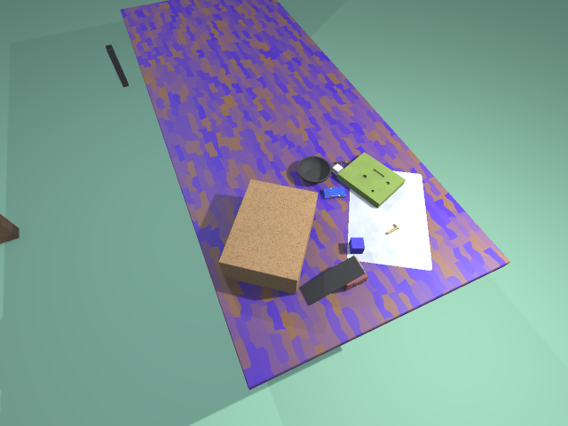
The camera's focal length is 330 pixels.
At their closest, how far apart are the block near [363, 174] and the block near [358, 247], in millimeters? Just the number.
126
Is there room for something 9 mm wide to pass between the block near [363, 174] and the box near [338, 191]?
yes
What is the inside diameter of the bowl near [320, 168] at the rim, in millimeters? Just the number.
92
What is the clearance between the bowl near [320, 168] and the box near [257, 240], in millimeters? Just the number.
77
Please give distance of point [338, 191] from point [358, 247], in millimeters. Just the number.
195
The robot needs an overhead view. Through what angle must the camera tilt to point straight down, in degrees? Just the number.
33
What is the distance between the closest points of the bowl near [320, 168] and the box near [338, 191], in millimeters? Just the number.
18
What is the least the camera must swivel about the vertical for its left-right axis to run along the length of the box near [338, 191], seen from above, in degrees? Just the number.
7
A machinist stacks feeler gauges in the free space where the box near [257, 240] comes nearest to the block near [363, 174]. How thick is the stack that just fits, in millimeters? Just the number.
134
